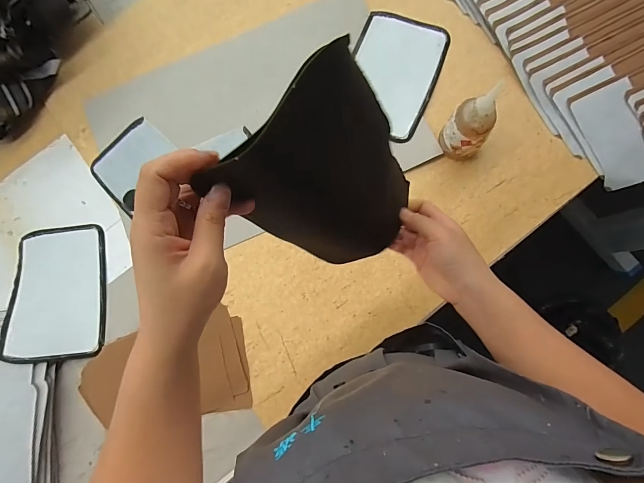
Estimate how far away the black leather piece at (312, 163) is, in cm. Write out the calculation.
Endpoints: (348, 34), (193, 191)
True size ~ 19.3 cm
Apparent size = sqrt((348 - 193)**2 + (191 - 34)**2) = 221 px
Focal length ~ 340 px
Depth = focal length * true size / apparent size = 340 * 19.3 / 221 = 29.7 cm
